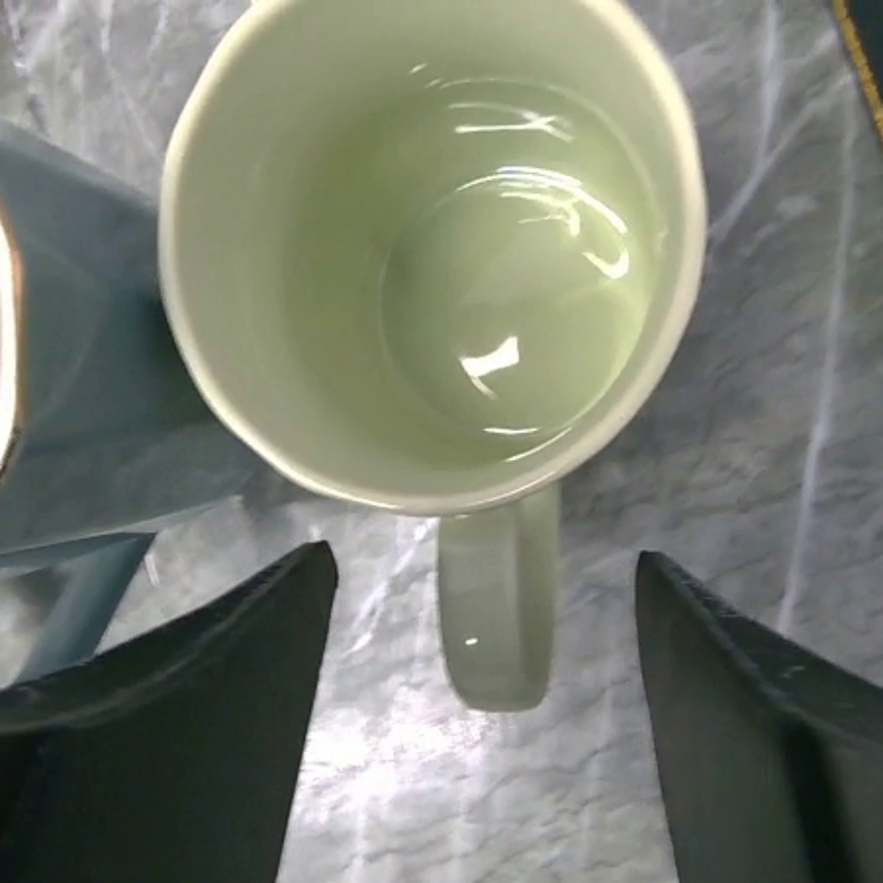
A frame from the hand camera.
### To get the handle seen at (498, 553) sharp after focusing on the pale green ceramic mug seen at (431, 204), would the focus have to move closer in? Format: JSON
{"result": "yes"}

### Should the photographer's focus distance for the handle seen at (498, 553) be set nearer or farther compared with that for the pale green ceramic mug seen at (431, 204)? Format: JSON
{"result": "nearer"}

